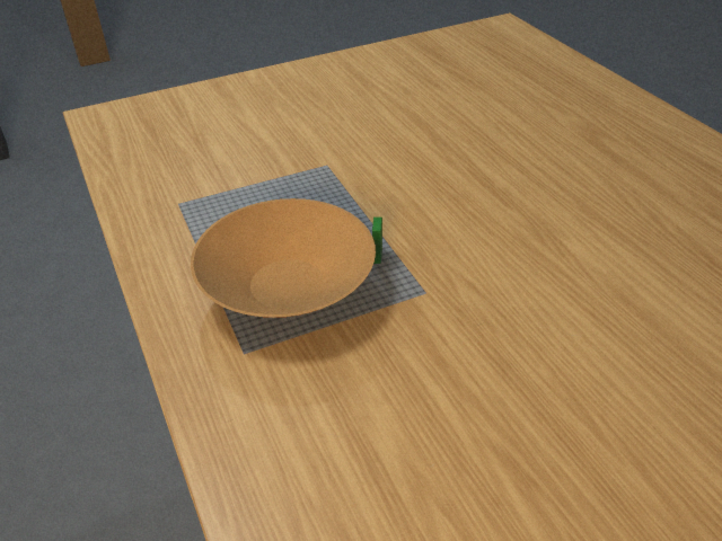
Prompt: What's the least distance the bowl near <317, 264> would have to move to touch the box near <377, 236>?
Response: about 0.6cm

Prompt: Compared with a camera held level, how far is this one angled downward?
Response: about 41 deg

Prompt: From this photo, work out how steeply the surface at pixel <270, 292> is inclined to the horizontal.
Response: about 0 deg

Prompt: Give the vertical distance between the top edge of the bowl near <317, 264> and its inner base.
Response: about 5.7cm

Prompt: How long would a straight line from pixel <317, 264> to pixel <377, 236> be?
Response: about 9.6cm

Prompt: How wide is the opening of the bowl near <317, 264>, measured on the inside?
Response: about 23.9cm

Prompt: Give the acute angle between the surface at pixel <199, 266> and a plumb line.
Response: about 46 deg

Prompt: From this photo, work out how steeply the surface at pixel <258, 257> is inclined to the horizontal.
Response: about 36 deg

